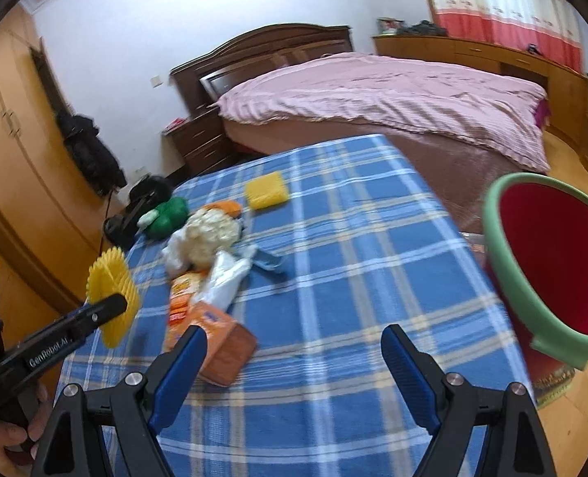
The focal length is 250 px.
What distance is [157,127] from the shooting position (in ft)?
5.778

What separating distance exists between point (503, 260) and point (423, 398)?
17.8 centimetres

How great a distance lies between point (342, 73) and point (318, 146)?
1551 mm

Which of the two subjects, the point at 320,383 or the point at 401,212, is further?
the point at 401,212

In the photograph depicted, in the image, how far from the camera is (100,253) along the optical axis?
2.984 feet

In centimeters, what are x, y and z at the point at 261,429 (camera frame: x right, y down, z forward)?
(-2.3, 13.8, 14.2)

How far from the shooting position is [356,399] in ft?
0.469

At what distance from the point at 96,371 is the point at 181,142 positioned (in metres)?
1.788

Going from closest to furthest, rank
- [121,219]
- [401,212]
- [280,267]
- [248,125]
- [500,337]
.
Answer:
1. [500,337]
2. [280,267]
3. [401,212]
4. [121,219]
5. [248,125]

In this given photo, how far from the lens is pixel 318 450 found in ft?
0.402

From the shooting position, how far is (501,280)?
16.5 centimetres

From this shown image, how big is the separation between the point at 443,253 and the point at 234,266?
20.4 cm

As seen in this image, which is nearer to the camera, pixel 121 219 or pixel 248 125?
pixel 121 219

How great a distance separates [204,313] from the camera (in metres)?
0.180

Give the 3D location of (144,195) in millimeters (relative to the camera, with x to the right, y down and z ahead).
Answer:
(-294, -90, 432)

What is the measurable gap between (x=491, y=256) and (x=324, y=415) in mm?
200

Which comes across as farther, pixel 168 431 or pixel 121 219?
pixel 121 219

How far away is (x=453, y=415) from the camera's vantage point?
0.158 ft

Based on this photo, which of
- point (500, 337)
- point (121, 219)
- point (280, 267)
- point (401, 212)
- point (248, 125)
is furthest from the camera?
point (248, 125)

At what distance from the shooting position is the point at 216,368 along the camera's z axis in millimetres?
158

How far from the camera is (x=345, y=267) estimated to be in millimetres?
232

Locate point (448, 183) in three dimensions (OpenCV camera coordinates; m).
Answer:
(0.451, -0.172, 0.629)

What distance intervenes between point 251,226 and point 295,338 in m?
0.171
